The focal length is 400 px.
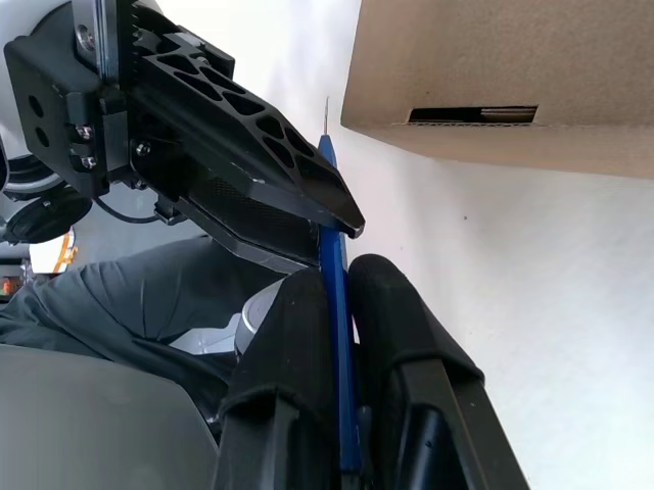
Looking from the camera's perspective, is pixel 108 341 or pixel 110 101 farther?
pixel 108 341

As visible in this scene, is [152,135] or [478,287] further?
[478,287]

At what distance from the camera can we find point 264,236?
11.6cm

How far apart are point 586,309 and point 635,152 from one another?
0.183ft

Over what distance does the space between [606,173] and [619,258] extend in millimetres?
30

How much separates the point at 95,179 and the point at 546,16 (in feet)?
0.463

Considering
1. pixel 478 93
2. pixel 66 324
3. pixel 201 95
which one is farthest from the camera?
pixel 66 324

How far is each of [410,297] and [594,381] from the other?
112mm

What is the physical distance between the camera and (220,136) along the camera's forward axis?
0.322 feet

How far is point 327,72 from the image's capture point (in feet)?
0.757

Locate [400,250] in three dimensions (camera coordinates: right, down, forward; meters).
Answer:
(0.040, 0.004, 0.199)

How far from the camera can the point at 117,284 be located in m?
0.664

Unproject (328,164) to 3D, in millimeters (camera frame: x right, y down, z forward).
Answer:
(2, -20, 103)

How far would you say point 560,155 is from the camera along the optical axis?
0.452 ft

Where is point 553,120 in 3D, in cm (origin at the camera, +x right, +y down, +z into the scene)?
(7.8, -4.1, 13.2)

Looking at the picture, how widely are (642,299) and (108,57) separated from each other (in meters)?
0.175

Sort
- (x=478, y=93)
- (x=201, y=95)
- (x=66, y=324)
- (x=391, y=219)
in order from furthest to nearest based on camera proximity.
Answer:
(x=66, y=324) → (x=391, y=219) → (x=478, y=93) → (x=201, y=95)

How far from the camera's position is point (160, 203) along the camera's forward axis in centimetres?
14.3

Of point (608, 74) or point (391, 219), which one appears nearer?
point (608, 74)

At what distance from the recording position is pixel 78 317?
2.118 ft

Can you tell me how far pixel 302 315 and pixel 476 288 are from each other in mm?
126

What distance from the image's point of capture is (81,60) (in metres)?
0.105

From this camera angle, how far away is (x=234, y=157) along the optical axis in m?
0.097
